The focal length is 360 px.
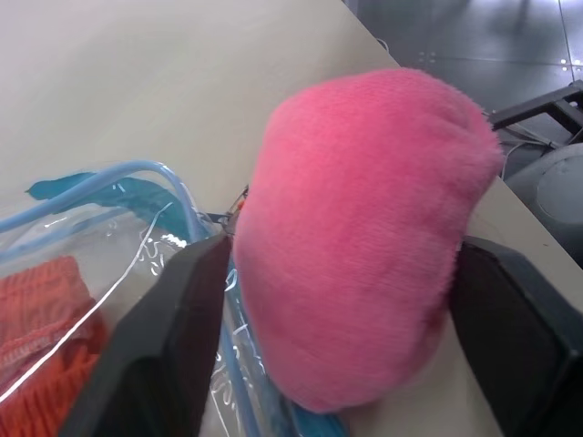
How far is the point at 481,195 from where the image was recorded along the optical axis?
0.280 ft

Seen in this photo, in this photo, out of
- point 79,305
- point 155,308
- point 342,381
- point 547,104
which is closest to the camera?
point 155,308

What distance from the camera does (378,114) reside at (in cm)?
8.7

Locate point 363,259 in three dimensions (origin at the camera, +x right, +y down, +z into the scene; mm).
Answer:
(16, 9, 78)

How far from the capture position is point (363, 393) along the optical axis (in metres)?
0.088

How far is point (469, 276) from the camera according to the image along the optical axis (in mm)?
81

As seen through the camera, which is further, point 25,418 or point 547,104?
point 547,104

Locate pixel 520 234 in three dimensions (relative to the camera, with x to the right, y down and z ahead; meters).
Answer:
(0.096, 0.006, 0.149)

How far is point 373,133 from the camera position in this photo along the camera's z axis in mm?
84

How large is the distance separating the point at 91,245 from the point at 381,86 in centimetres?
14.6

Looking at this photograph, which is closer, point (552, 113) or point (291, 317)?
point (291, 317)

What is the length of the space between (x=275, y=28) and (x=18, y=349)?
241 mm

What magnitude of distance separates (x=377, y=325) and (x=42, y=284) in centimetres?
12.9

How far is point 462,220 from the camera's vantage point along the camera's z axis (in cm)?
8.2

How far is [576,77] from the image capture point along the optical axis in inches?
39.67

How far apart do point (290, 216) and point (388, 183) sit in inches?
1.03

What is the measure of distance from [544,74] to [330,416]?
4.210 ft

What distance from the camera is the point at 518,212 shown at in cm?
15.5

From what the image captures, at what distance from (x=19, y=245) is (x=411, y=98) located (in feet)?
0.605

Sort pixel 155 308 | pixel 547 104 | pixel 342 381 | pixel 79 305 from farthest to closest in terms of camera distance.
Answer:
pixel 547 104 → pixel 79 305 → pixel 342 381 → pixel 155 308

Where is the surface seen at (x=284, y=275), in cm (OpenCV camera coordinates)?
(-0.2, 1.4, 9.1)

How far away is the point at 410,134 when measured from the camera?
8.6cm
